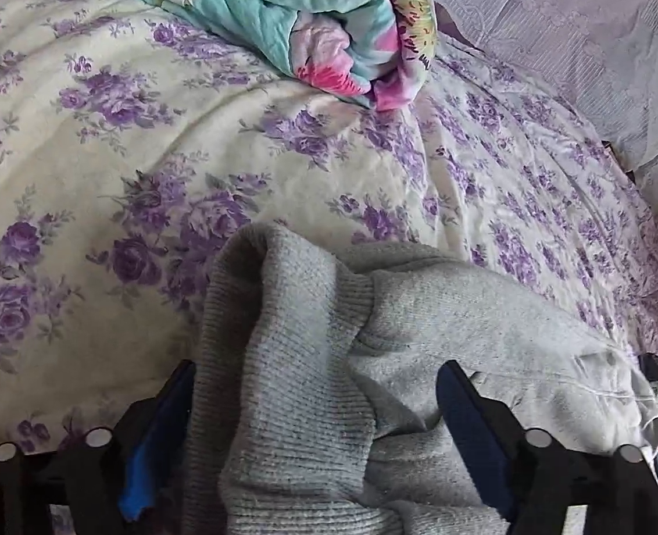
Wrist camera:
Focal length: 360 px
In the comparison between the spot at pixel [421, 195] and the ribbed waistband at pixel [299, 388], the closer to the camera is the ribbed waistband at pixel [299, 388].
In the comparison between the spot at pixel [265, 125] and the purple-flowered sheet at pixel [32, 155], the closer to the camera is the purple-flowered sheet at pixel [32, 155].
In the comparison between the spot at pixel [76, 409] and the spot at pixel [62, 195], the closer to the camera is the spot at pixel [76, 409].
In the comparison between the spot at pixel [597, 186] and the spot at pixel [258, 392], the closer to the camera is the spot at pixel [258, 392].
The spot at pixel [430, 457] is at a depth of 3.8 inches.
